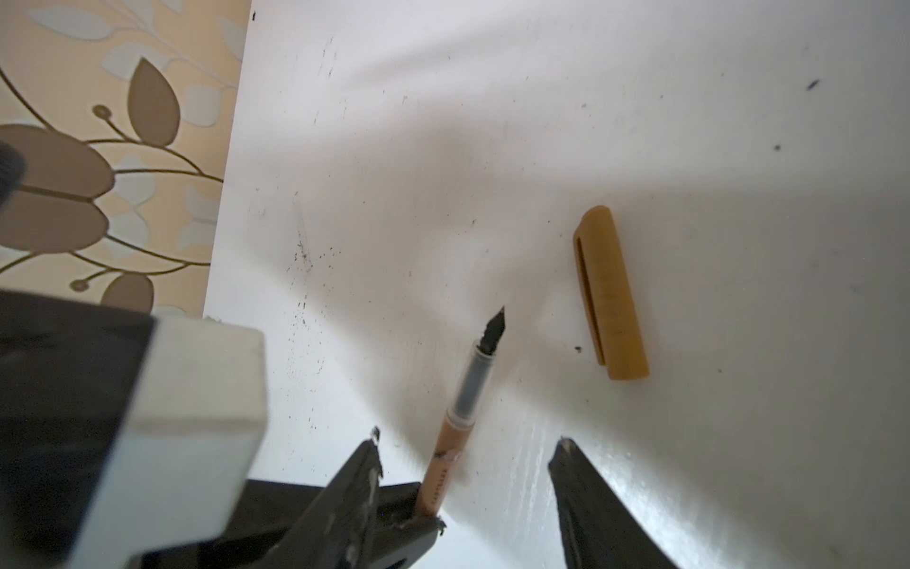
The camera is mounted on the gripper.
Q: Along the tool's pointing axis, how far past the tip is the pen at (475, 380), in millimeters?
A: Around 31 mm.
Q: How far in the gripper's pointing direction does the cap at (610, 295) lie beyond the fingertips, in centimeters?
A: Around 3 cm.
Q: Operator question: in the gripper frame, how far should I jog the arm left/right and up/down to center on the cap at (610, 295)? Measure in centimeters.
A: Right 5 cm, up 3 cm.
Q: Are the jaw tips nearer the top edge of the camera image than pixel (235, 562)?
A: Yes.
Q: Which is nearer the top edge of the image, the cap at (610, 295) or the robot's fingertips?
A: The cap at (610, 295).
